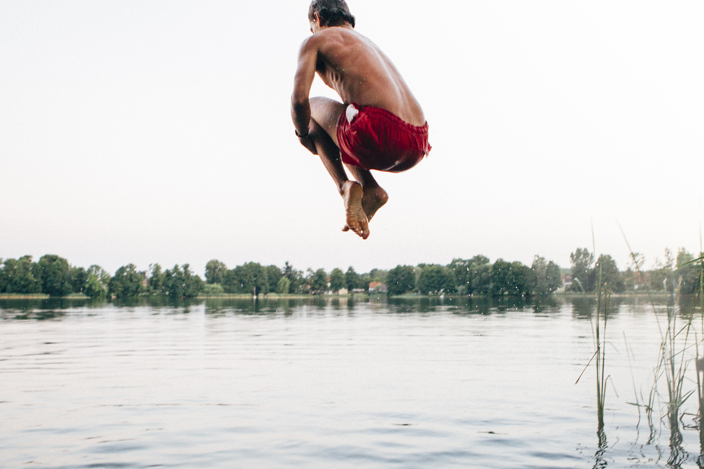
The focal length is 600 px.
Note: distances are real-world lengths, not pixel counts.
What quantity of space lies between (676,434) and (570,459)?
1502 millimetres

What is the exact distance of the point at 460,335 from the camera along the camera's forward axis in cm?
2293

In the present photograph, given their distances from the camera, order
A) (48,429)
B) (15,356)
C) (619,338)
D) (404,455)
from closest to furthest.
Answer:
(404,455) → (48,429) → (15,356) → (619,338)

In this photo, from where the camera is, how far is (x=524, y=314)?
3856 centimetres

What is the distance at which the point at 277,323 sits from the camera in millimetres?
32585

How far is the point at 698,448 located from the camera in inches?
262

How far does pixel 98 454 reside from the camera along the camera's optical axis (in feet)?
21.0

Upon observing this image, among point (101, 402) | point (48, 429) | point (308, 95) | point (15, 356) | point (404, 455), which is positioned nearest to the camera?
point (308, 95)

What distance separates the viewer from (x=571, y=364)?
14021 millimetres

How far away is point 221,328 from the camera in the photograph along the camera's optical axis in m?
27.9

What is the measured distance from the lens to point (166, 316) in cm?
4063

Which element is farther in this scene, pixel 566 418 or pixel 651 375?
pixel 651 375

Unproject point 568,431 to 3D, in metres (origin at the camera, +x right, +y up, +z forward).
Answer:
(2.72, -2.48, 7.52)

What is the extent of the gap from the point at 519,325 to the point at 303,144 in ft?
83.0

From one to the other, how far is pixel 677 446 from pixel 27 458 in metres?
7.01

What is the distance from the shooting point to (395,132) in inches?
139

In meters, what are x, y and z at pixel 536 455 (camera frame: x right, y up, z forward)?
(1.98, -2.37, 6.44)

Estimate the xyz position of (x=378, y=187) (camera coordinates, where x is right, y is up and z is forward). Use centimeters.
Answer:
(18, 33, 415)

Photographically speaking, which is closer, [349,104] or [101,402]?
[349,104]

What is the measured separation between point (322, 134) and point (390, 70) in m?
0.61

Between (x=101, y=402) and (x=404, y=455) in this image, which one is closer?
(x=404, y=455)

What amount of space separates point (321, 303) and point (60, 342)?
56.5 meters

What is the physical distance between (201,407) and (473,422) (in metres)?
4.15
